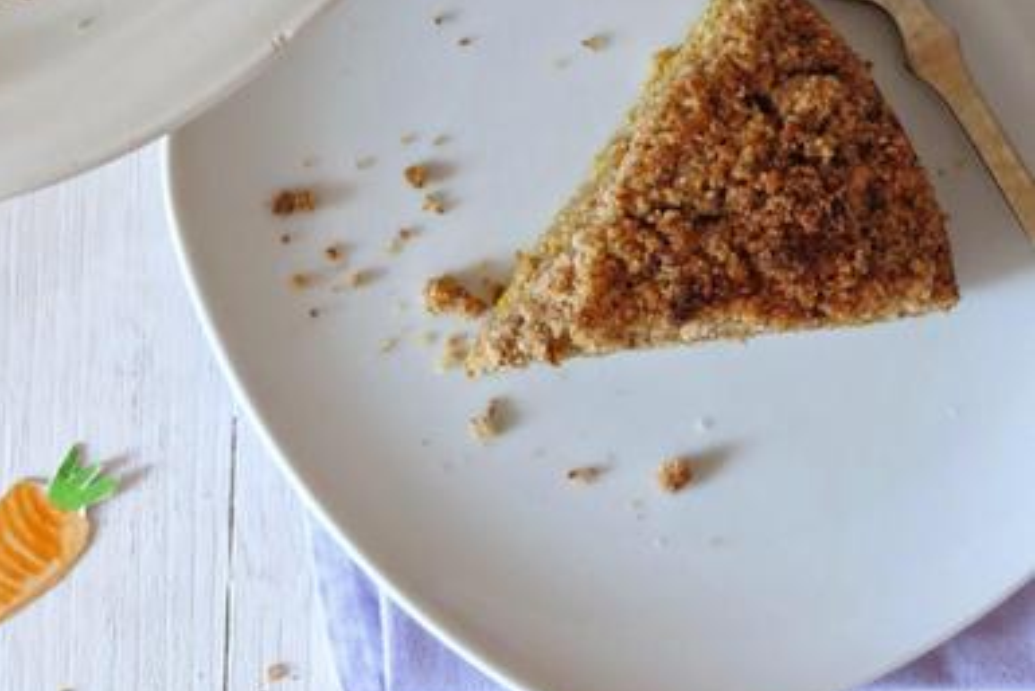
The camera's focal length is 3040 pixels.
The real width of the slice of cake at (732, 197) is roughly 6.7 centimetres.
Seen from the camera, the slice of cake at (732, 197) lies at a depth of 66.0 centimetres.
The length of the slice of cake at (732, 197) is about 10.6 centimetres.
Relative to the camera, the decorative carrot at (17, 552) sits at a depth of 70.7 centimetres.
